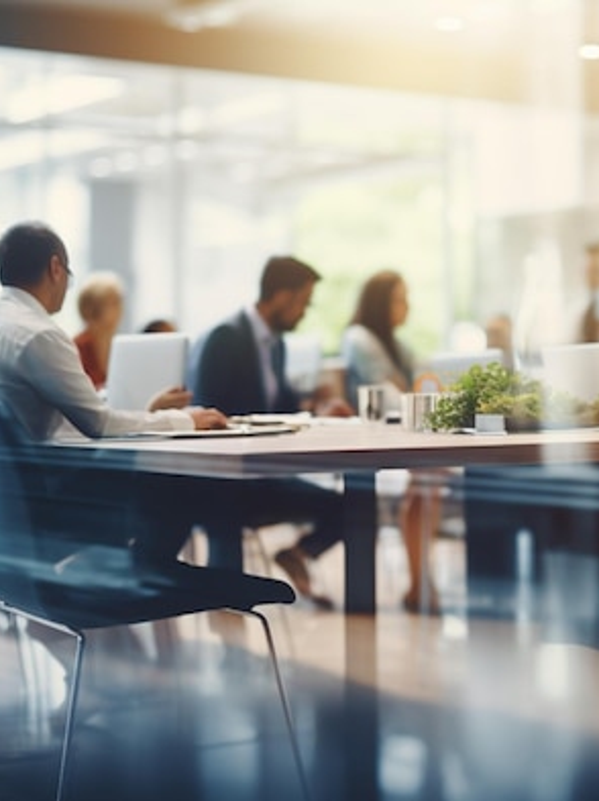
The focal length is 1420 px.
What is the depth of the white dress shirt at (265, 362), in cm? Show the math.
Edges: (249, 306), (274, 406)
Physical size ≈ 28.8 cm
Size in the image = √((274 - 249)² + (406 - 306)²) = 103 px
Depth = focal length × physical size / size in the image = 1420 × 28.8 / 103 = 397.0 cm
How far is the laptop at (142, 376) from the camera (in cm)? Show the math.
Edges: (107, 371), (187, 371)
Physical size ≈ 19.7 cm
Size in the image = 187 - 107 = 80 px
Depth = focal length × physical size / size in the image = 1420 × 19.7 / 80 = 349.7 cm
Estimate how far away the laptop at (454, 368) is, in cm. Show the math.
Edges: (415, 388), (501, 351)
Physical size ≈ 23.8 cm
Size in the image = √((501 - 415)² + (388 - 351)²) = 94 px
Depth = focal length × physical size / size in the image = 1420 × 23.8 / 94 = 359.5 cm
